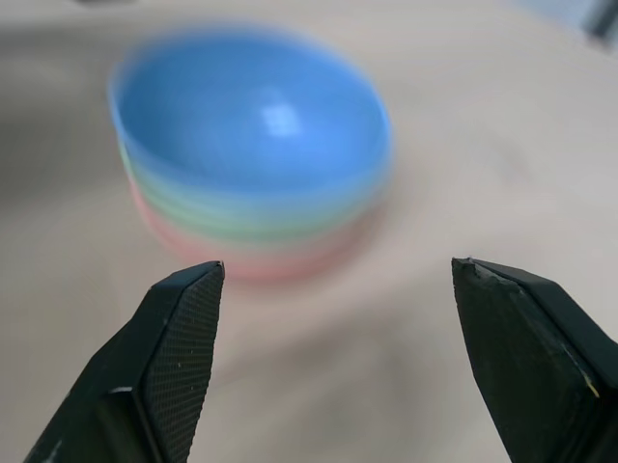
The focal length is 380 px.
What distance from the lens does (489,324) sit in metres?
0.081

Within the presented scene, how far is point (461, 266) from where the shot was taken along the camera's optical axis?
97 millimetres

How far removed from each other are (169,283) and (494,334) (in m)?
0.069

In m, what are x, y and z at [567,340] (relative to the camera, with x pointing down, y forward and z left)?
(0.018, 0.062, -0.043)

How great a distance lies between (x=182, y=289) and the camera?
7.6cm

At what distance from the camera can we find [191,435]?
0.076 m

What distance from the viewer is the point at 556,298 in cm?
7.0

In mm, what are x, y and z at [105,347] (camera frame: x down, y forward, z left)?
(20, 64, 33)

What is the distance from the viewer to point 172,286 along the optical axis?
78 millimetres

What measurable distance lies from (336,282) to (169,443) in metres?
0.164

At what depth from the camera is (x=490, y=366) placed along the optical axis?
80 millimetres

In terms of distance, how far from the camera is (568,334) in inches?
2.45

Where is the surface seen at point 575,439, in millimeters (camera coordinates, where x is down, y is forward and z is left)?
(33, 59, -43)

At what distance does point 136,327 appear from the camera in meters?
0.066
